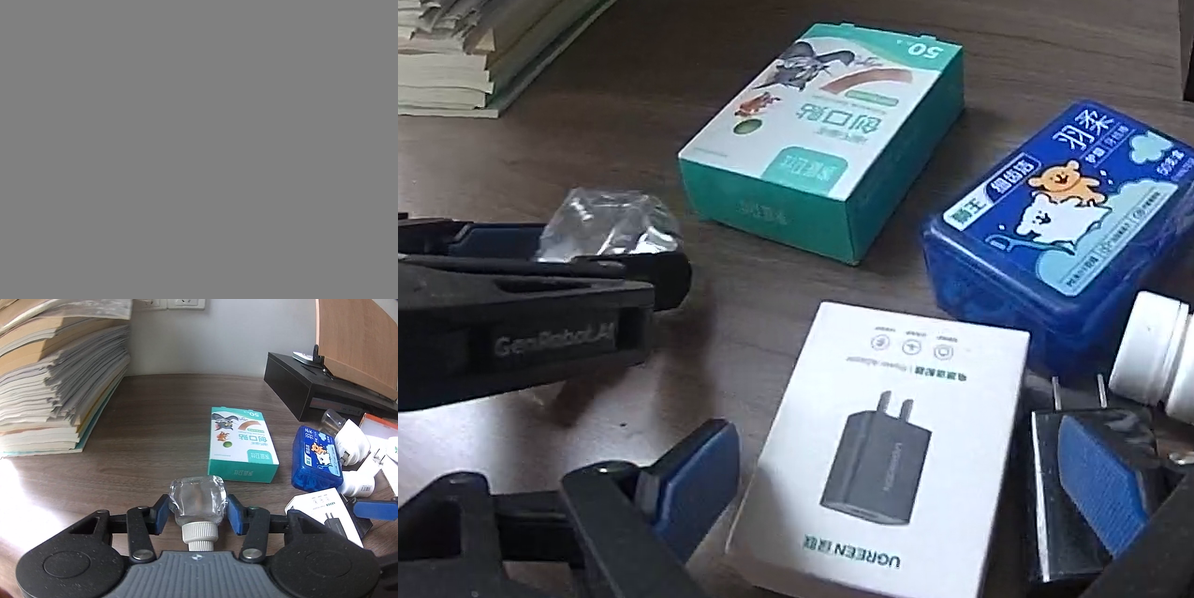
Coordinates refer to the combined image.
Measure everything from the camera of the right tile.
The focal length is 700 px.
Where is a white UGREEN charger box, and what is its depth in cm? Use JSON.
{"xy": [883, 448], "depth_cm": 15.9}
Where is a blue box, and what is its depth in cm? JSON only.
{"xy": [1070, 221], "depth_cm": 19.7}
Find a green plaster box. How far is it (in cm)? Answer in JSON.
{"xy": [822, 137], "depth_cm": 23.4}
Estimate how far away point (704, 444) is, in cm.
11.3
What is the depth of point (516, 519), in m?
0.08
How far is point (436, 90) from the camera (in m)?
0.33
